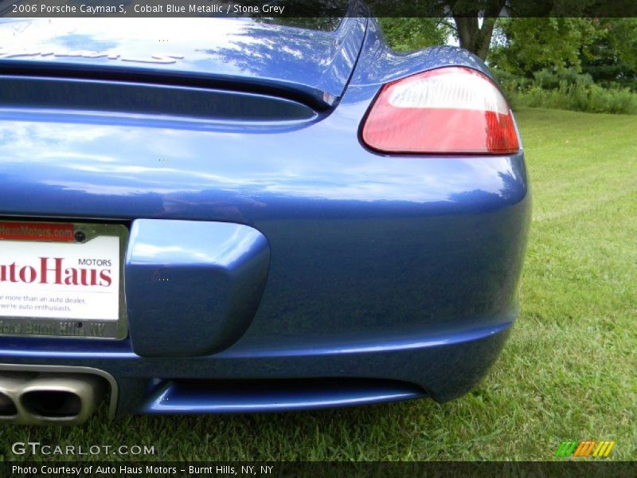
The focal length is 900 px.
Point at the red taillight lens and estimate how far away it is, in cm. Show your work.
Location: (442, 115)
Edges: (367, 116), (512, 116)
Size in the image = 512 - 367 = 145 px
Physical size ~ 23.0 cm
Depth = focal length * physical size / size in the image = 900 * 23.0 / 145 = 142.8 cm
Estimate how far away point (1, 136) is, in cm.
131.5
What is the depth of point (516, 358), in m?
2.025
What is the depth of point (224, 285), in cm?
129.1
